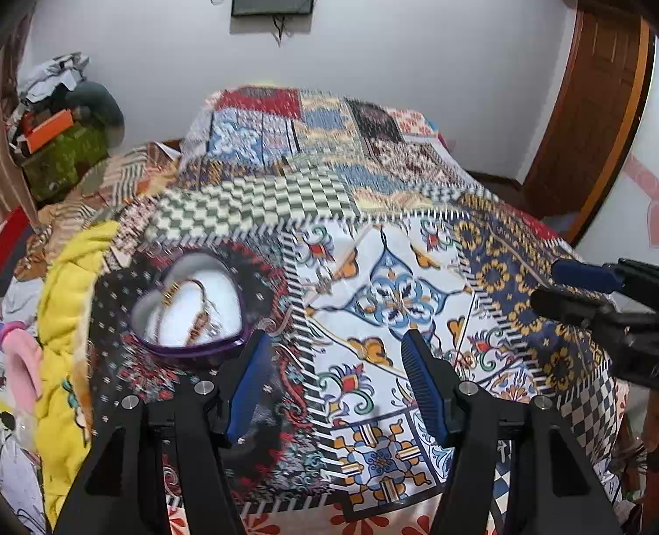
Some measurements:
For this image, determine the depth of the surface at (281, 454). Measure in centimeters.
Roughly 14.3 centimeters
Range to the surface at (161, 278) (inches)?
Roughly 9.1 inches
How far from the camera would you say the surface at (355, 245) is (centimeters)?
Roughly 27.6 centimeters
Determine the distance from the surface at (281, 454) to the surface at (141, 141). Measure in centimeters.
Roughly 177.7 centimeters
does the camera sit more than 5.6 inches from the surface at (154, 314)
Yes
